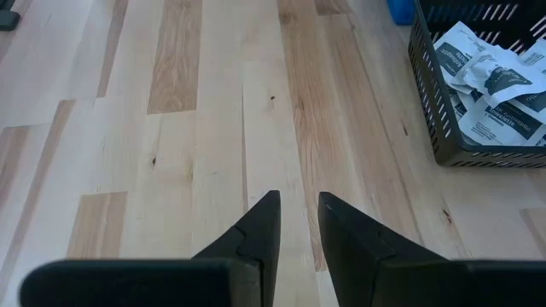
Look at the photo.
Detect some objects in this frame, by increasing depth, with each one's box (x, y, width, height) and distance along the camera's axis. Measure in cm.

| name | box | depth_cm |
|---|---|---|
| white packet | [453, 46, 93, 61] | 20.6 |
| white packet | [459, 96, 87, 50] | 21.3 |
| white packet | [457, 89, 26, 21] | 22.6 |
| white packet | [449, 89, 18, 33] | 23.0 |
| white packet | [434, 21, 55, 73] | 23.5 |
| black plastic basket | [409, 0, 137, 168] | 24.2 |

